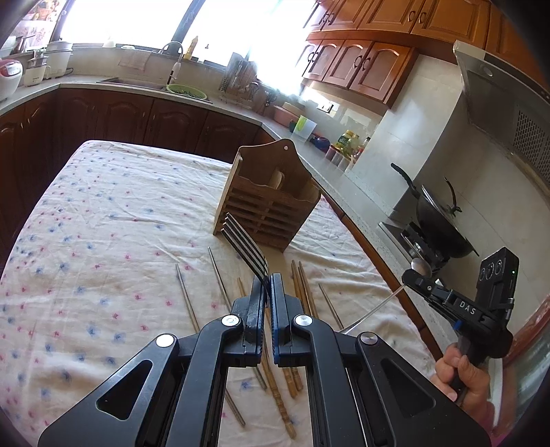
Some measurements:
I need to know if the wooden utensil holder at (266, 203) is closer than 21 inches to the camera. yes
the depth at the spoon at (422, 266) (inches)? 8.4 inches
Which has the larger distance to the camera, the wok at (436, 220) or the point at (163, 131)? the point at (163, 131)
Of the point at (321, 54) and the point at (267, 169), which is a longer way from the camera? the point at (321, 54)
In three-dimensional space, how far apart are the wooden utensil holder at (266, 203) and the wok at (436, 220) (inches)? 23.8 inches
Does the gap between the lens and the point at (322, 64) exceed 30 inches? yes
